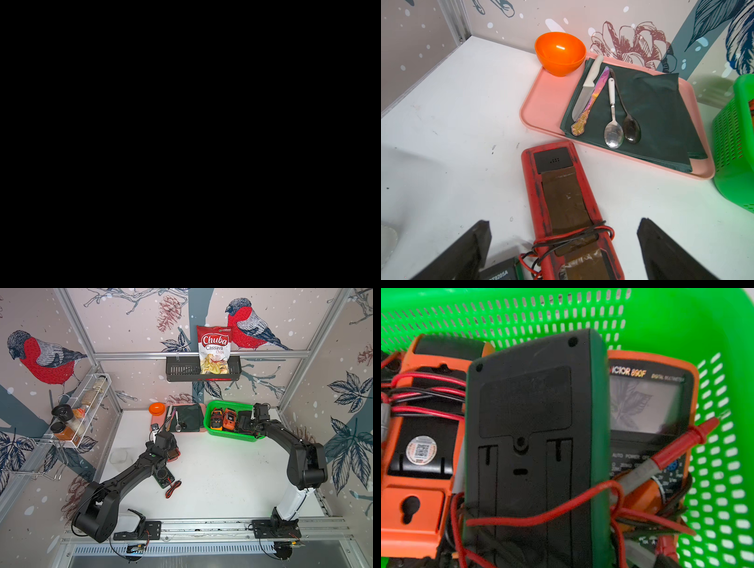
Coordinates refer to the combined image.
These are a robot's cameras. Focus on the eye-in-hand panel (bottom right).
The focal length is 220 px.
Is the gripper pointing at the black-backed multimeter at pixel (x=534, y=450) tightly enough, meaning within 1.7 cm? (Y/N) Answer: N
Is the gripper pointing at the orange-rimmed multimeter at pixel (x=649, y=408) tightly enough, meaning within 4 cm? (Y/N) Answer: N
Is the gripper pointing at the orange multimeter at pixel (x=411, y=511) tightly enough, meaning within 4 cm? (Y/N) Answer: N
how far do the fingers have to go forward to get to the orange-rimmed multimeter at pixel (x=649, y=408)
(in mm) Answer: That'd be 74 mm.
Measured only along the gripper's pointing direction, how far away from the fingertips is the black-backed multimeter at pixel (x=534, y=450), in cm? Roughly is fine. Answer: That'd be 4 cm.
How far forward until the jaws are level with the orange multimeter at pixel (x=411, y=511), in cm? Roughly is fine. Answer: Estimated 5 cm.
